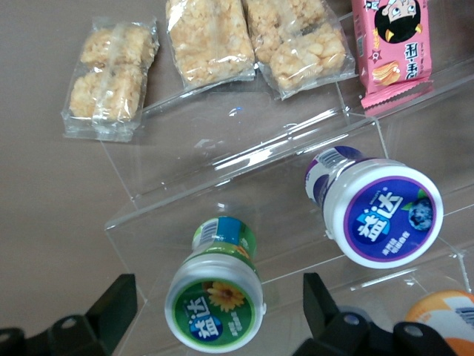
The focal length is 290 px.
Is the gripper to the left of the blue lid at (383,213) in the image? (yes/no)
yes

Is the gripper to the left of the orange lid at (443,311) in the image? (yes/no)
yes

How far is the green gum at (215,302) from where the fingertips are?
0.014 meters

